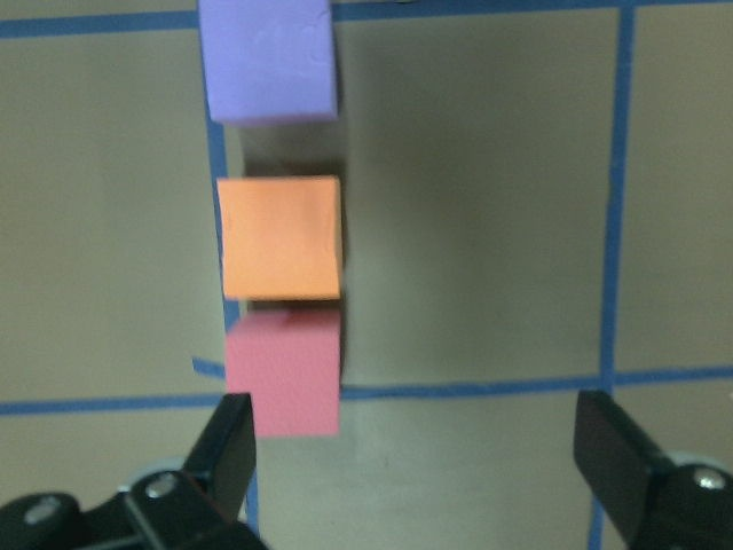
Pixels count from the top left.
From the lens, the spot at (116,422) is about thirty-five centimetres away.
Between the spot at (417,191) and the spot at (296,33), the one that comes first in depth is the spot at (296,33).
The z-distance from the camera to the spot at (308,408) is thirty centimetres.
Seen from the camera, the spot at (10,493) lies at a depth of thirty-six centimetres.
